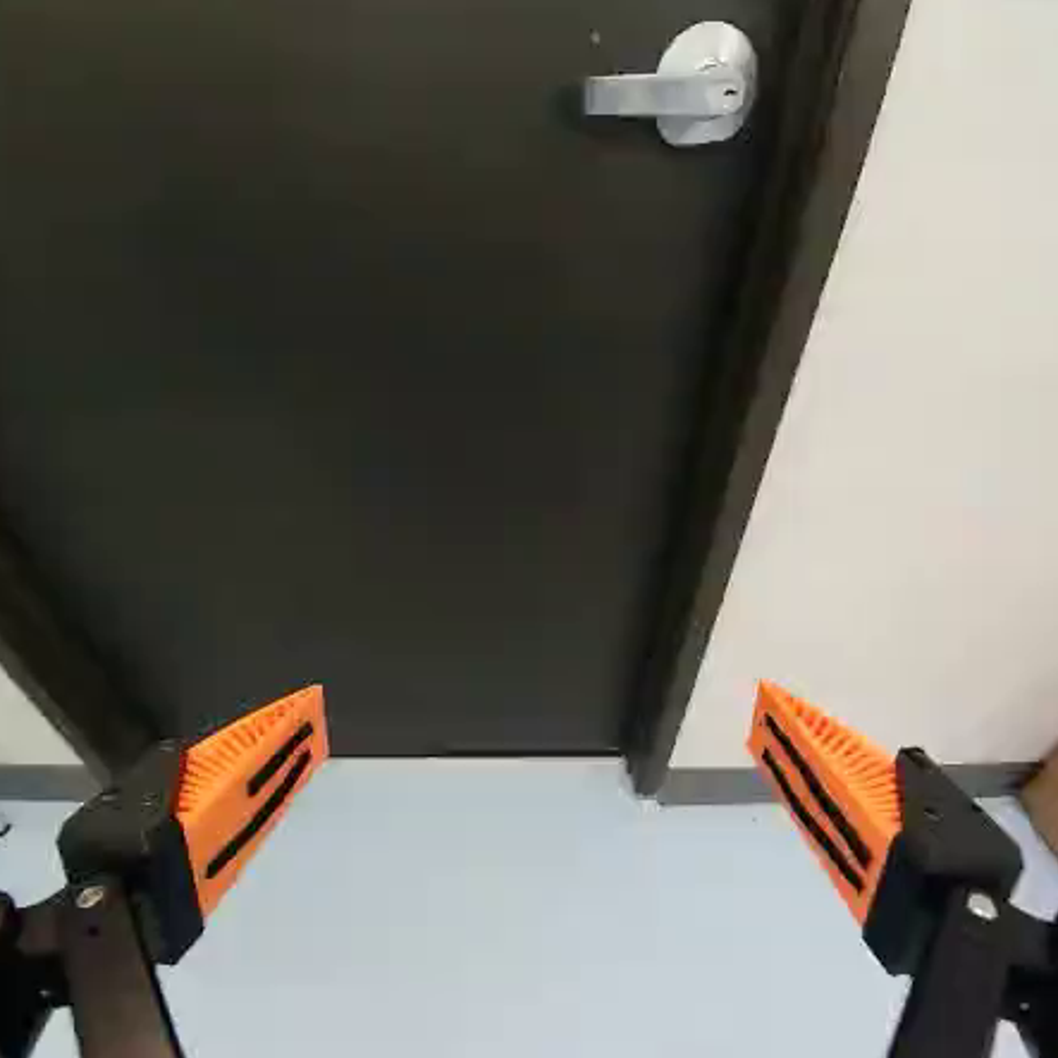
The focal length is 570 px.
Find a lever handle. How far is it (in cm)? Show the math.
Location: (677, 87)
Endpoints: (583, 84), (755, 84)
Apparent size = 755 − 583 = 172 px
Physical size ≈ 13.7 cm
Depth = focal length × physical size ÷ apparent size = 570 × 13.7 ÷ 172 = 45.4 cm
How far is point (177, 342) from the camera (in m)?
0.629
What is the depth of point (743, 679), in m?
0.869
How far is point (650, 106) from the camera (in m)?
0.461
